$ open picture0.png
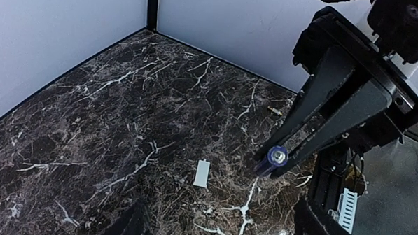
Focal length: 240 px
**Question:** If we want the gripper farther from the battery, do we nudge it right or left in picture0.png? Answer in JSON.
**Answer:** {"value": "left"}

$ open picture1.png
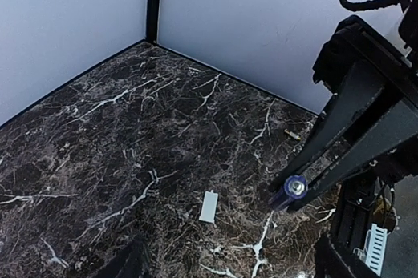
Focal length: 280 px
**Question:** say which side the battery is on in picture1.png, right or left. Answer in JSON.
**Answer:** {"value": "right"}

